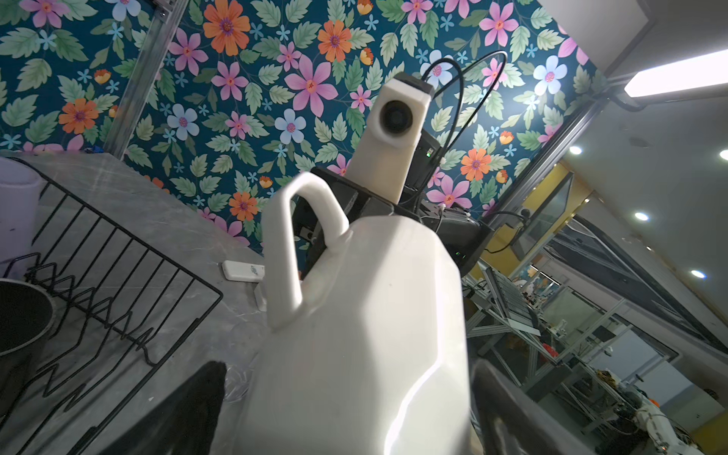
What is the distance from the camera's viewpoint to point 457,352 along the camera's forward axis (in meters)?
0.086

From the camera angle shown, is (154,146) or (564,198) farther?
(154,146)

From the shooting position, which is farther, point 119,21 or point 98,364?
point 119,21

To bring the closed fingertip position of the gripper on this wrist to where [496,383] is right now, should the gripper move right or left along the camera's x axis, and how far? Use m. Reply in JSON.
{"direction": "right", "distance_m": 0.050}

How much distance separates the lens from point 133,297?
1.399ft

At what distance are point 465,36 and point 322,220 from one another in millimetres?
757

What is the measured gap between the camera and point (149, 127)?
0.717 meters

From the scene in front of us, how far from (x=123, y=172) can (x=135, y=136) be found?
13.3 centimetres

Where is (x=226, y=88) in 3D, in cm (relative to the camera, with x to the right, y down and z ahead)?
(-33.4, -36.1, 69.1)

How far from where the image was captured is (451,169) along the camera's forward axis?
751mm

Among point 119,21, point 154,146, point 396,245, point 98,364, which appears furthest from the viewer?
point 154,146

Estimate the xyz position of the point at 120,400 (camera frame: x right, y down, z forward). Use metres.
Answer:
(-0.286, 0.199, 0.317)

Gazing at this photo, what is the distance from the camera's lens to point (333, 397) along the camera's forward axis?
64mm

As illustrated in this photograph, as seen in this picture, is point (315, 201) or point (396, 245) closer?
point (396, 245)

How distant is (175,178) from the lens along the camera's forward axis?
76.0 cm

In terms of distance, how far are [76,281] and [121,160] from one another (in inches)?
19.85

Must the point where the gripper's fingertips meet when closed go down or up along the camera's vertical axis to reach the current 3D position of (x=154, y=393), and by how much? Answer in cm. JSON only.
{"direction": "down", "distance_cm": 15.6}

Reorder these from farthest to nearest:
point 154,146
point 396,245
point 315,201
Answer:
point 154,146, point 315,201, point 396,245

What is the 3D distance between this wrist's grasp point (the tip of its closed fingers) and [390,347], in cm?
3.2

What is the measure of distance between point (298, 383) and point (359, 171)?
162mm

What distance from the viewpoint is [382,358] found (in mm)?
70

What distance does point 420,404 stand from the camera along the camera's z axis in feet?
0.215

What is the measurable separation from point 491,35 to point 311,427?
86.6 cm

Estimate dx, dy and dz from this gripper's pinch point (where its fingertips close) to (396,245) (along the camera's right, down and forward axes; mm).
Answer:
(21, -44, 19)

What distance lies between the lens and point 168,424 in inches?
2.44

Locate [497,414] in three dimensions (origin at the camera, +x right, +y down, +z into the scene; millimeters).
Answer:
(49, 56, 83)

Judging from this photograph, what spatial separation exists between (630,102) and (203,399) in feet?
3.110
